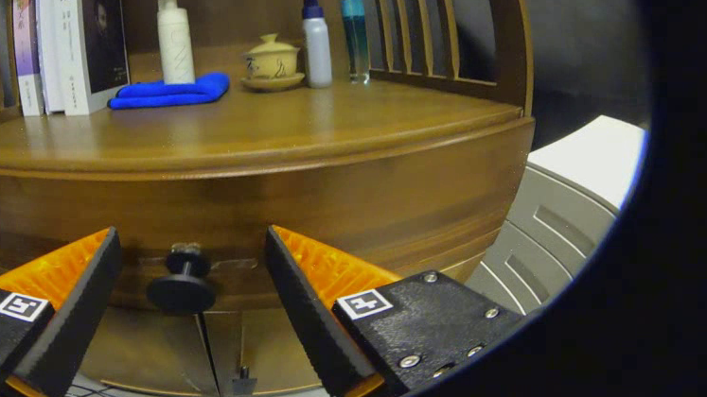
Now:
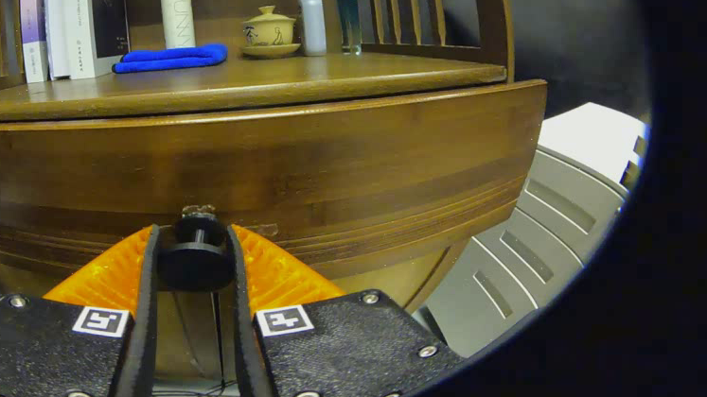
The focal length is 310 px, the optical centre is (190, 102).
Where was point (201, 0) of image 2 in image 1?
[201, 26]
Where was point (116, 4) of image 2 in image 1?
[113, 33]
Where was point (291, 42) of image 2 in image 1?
[294, 73]
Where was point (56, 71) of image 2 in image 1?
[51, 105]
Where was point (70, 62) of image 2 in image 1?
[64, 98]
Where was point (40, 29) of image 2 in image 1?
[33, 62]
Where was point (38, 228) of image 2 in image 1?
hidden
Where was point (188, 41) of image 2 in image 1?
[187, 73]
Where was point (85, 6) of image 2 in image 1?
[77, 39]
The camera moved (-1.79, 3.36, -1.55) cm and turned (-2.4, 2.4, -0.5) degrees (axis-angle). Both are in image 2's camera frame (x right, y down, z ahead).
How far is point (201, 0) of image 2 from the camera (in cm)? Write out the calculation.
Same point in image 1: (201, 26)
Lens distortion: too large to triangulate
Depth ≈ 50.4 cm
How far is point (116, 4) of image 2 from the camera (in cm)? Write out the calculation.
Same point in image 1: (113, 33)
Lens distortion: too large to triangulate
Depth ≈ 44.9 cm
